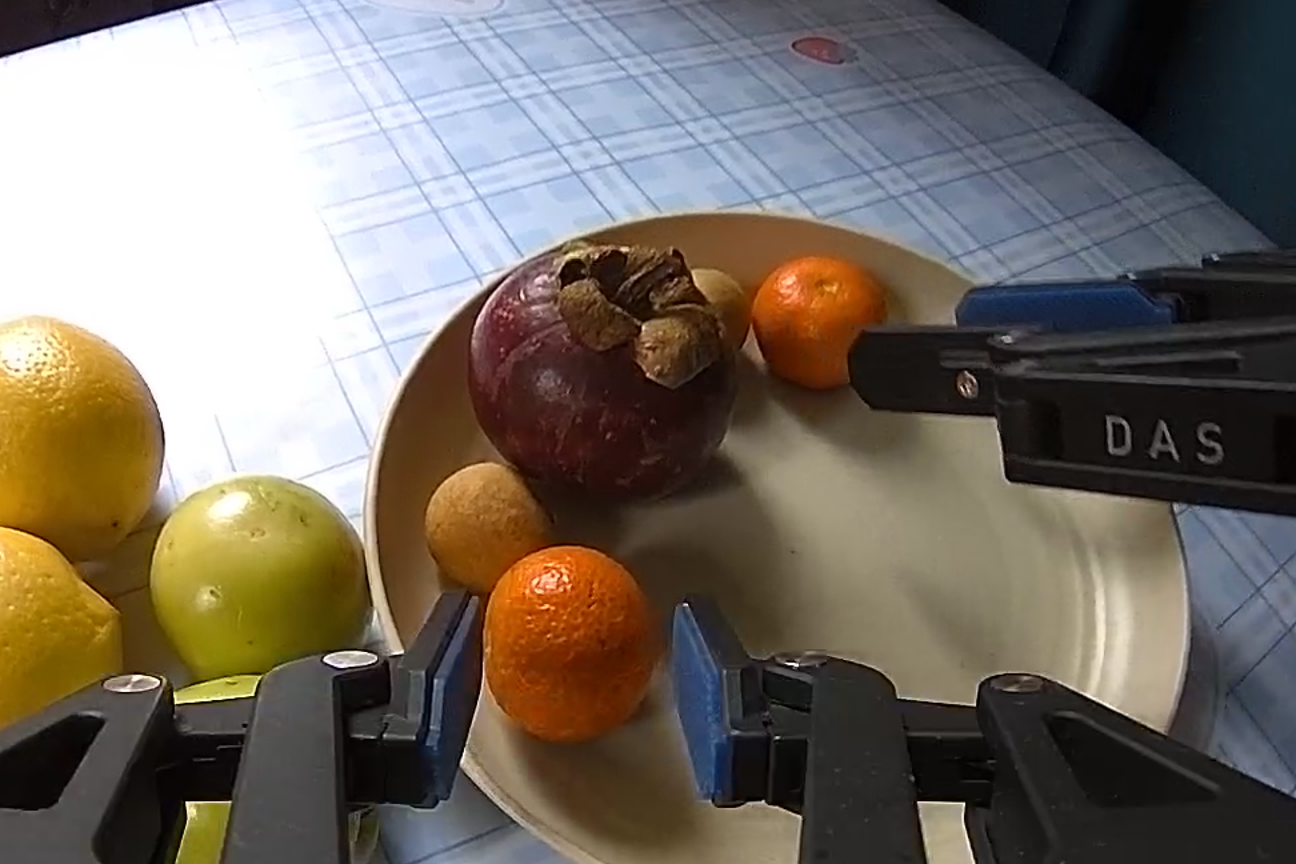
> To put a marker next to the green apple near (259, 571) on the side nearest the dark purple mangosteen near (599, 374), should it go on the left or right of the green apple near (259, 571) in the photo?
right
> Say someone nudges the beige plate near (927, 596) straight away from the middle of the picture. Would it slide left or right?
right
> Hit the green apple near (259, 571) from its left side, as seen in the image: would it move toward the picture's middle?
yes
